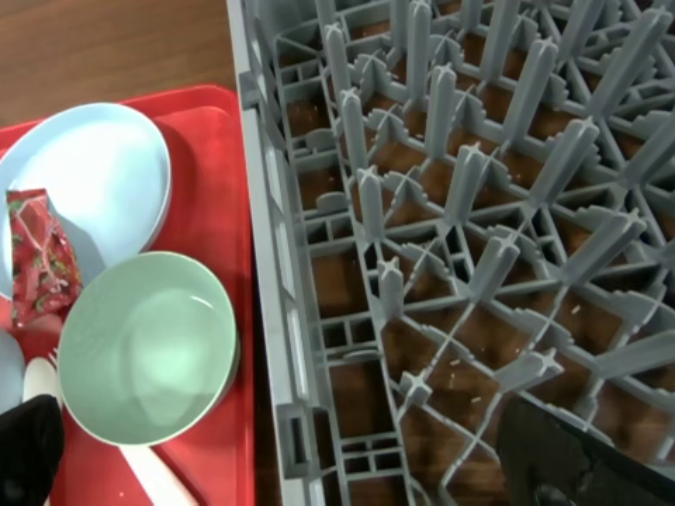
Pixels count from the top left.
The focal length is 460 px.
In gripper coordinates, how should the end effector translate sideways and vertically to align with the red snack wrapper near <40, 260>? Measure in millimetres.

left: 183 and down: 77

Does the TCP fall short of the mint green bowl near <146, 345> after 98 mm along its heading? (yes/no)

yes

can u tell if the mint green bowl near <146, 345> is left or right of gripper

left

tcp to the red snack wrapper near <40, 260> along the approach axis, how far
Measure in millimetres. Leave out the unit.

236

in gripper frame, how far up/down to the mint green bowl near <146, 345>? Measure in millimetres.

down: 124

